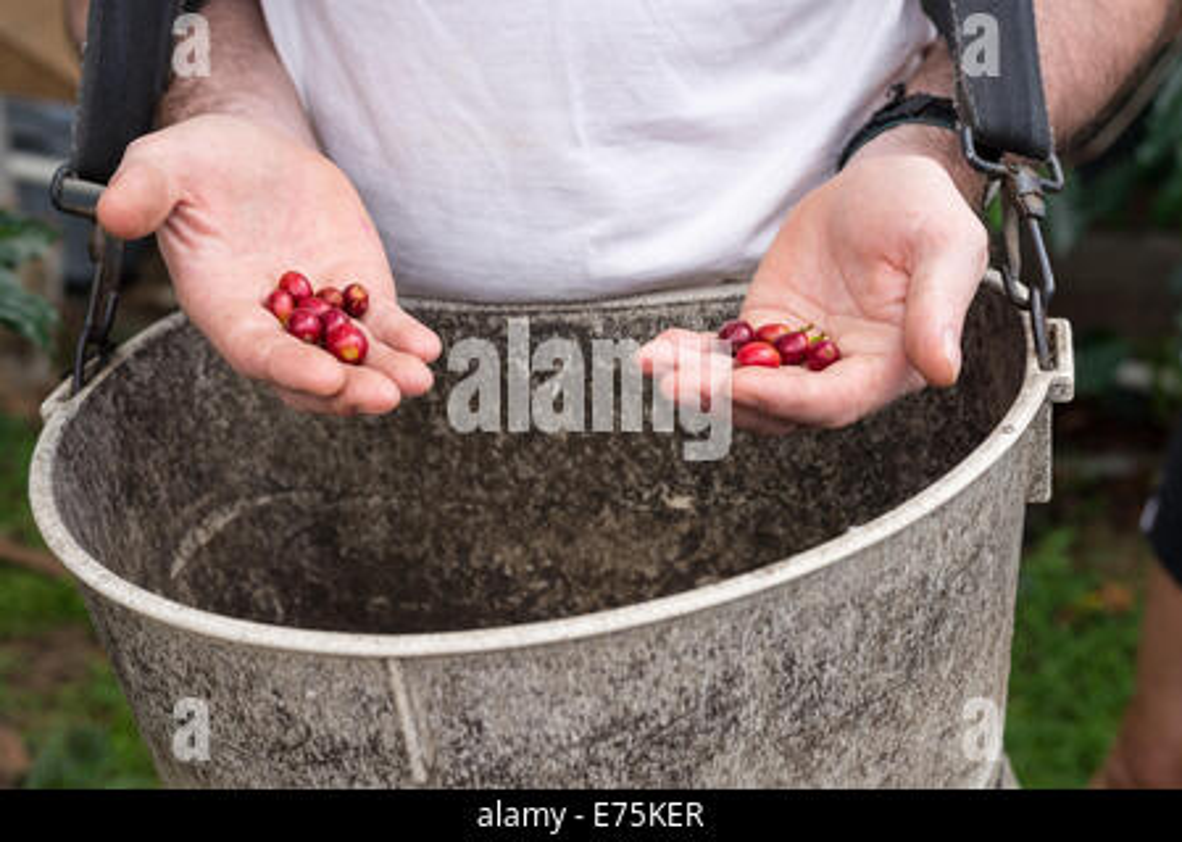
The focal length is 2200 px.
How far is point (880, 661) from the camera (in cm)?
84.3
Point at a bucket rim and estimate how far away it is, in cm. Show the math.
Pixel: (535, 630)
Edges: (61, 559), (1064, 393)
Size in the image = sqrt((1064 - 61)^2 + (559 - 393)^2) = 1017 px
True size ≈ 37.0 cm
Distance = focal length * true size / size in the image = 2200 * 37.0 / 1017 = 80.0 cm
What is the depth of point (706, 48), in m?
1.009
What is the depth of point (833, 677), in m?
0.831
